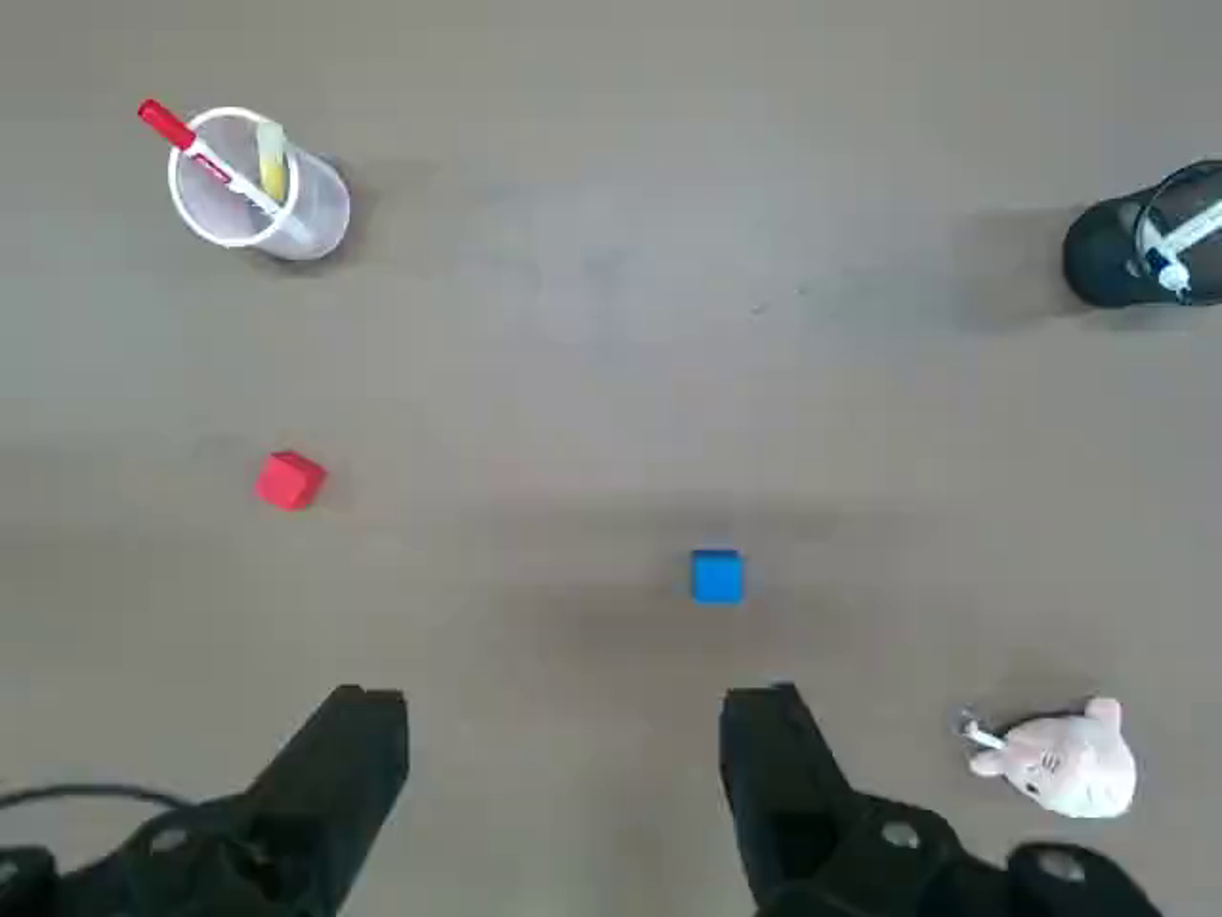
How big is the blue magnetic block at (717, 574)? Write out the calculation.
Real span: about 4.0 cm
Endpoints: (717, 551), (717, 602)
Span in pixels = 602 - 551 = 51 px
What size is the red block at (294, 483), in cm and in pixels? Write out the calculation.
Real span: about 4.3 cm
Endpoints: (263, 468), (315, 494)
Span in pixels = sqrt((315 - 263)^2 + (494 - 468)^2) = 58 px
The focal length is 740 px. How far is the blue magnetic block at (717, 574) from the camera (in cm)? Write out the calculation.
Depth = focal length * real span / span in pixels = 740 * 4.0 / 51 = 58.0 cm
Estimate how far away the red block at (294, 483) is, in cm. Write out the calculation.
Depth = focal length * real span / span in pixels = 740 * 4.3 / 58 = 54.9 cm
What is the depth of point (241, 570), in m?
0.628
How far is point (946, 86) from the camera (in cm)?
55.4
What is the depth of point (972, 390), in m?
0.583
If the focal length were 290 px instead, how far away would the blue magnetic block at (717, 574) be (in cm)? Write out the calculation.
Depth = focal length * real span / span in pixels = 290 * 4.0 / 51 = 22.7 cm
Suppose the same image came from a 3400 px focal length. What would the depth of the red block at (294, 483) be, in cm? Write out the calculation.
Depth = focal length * real span / span in pixels = 3400 * 4.3 / 58 = 252.1 cm
